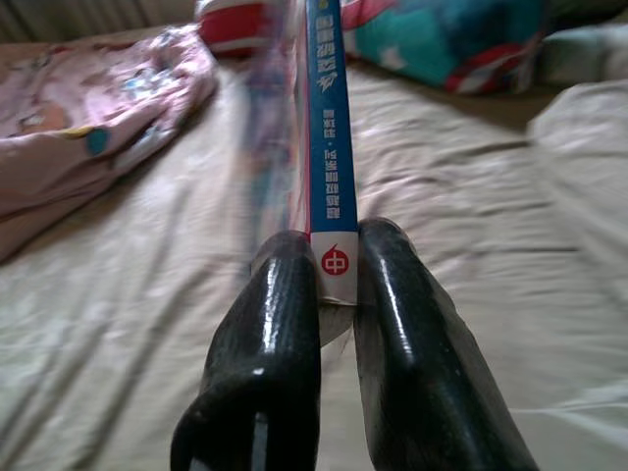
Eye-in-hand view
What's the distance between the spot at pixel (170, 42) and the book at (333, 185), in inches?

About 41.0 in

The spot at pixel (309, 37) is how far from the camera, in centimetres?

About 11.1 cm

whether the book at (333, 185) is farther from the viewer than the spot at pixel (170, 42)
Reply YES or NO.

NO

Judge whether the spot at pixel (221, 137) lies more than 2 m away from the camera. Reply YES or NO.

NO

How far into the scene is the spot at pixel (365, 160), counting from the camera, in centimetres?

About 63.1 cm

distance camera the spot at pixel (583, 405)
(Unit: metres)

About 0.315 m

